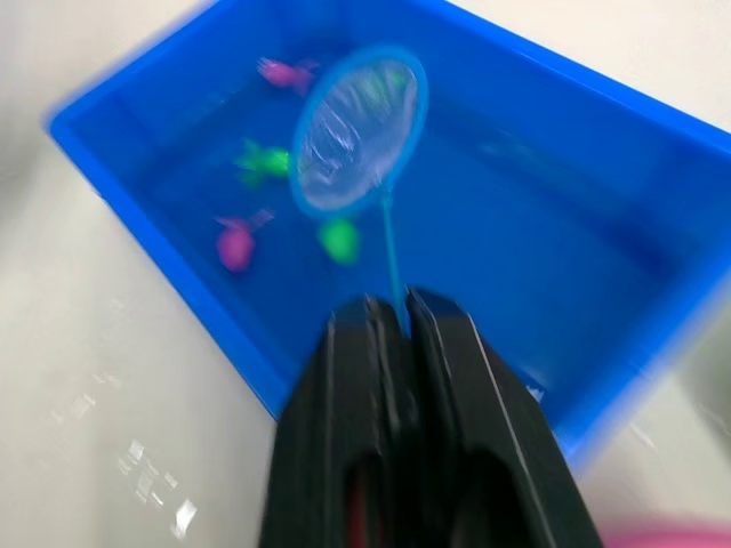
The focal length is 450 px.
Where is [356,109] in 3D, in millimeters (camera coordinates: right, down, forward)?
(-4, -69, 190)

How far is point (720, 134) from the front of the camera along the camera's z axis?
7.06 inches

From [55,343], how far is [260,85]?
0.216 metres

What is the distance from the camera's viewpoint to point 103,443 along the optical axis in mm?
246

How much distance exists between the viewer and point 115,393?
0.258 metres

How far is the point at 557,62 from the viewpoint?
209mm

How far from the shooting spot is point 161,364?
25.9cm

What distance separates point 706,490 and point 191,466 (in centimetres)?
24.1

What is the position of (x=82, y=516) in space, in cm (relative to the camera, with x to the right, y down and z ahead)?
(-14.8, 13.0, 23.0)

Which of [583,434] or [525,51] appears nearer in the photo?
[583,434]

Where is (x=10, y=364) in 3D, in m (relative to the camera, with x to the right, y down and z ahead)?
(-0.226, 0.061, 0.279)

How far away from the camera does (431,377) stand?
65 mm

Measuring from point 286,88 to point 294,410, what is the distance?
0.291 meters

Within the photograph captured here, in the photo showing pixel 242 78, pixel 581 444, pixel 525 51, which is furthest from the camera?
pixel 242 78

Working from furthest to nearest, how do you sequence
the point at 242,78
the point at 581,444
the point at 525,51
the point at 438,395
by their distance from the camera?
1. the point at 242,78
2. the point at 525,51
3. the point at 581,444
4. the point at 438,395

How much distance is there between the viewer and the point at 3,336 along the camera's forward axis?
0.950 ft

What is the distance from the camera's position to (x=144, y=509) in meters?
0.227

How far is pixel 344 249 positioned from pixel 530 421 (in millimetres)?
176

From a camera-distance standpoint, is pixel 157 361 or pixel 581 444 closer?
pixel 581 444

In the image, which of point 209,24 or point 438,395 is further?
point 209,24

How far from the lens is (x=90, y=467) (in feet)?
0.790

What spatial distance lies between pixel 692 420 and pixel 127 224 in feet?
0.890

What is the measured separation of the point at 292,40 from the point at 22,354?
0.271 m
